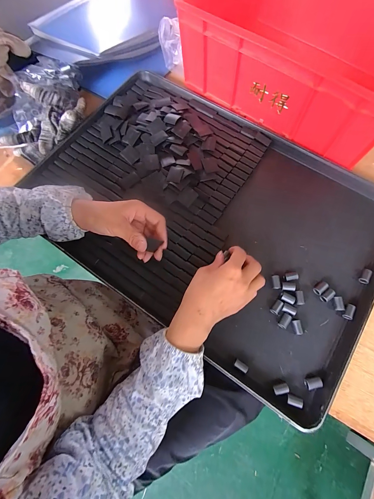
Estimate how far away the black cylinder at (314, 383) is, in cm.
32.3
